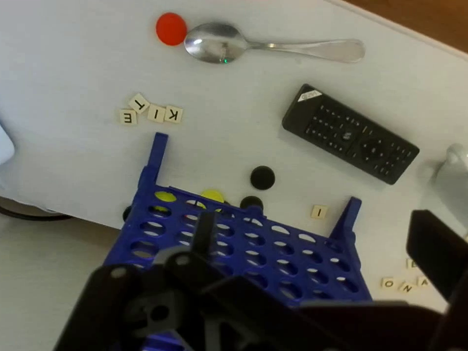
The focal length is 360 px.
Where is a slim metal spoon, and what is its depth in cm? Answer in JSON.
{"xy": [217, 43], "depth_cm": 37.3}
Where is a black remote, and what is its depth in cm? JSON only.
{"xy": [349, 135], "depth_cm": 41.5}
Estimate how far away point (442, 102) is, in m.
0.42
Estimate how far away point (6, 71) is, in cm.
40.4
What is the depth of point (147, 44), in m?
0.39
